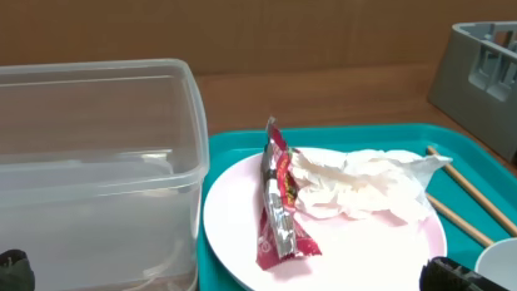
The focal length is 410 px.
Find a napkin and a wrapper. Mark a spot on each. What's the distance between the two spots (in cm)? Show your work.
Napkin: pixel (357, 183), depth ~ 34.7 cm
Wrapper: pixel (287, 242), depth ~ 28.6 cm
Gap across the image ~ 7.6 cm
Depth gap = 34.7 - 28.6 = 6.1 cm
Straight-line distance = sqrt(gap across the image**2 + depth gap**2) = sqrt(7.6**2 + 6.1**2) = 9.7 cm
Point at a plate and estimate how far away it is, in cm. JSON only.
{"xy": [379, 251], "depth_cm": 31.6}
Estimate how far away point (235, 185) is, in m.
0.37
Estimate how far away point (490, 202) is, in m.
0.38
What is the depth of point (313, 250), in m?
0.29
